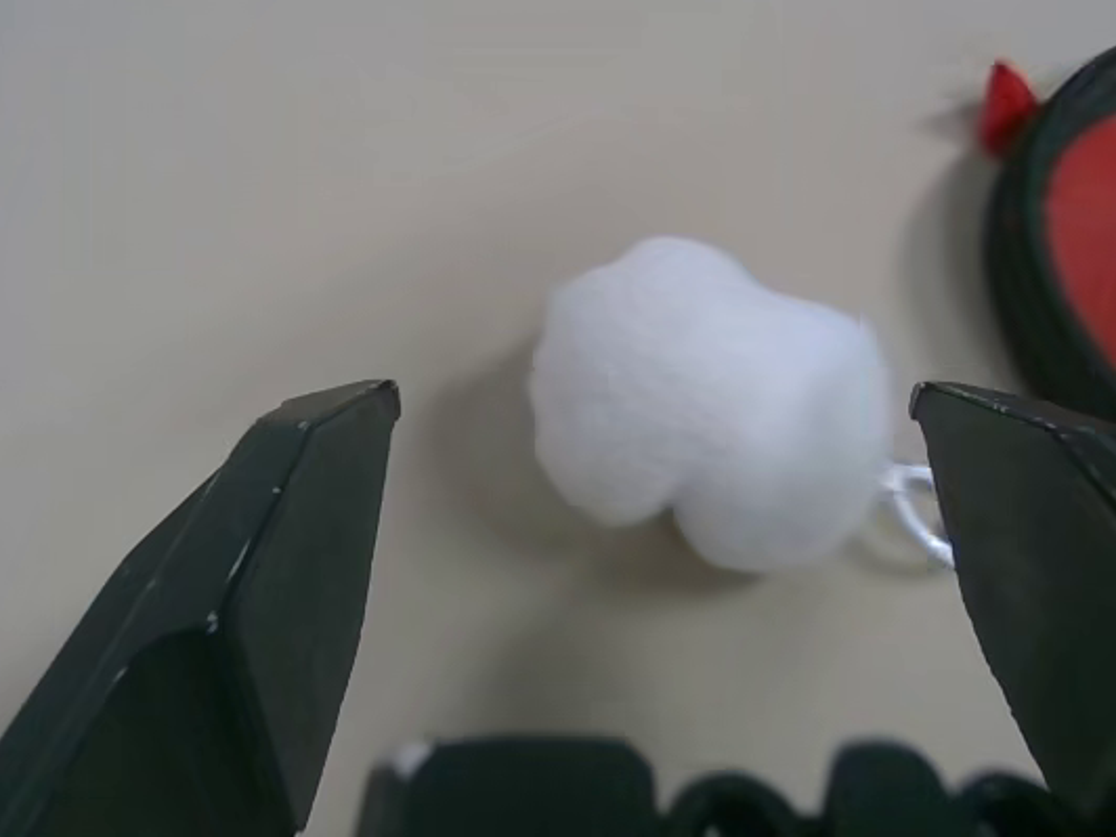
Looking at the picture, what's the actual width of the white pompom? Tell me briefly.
Approximately 3.9 cm.
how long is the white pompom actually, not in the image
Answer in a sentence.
It measures roughly 5.9 cm.
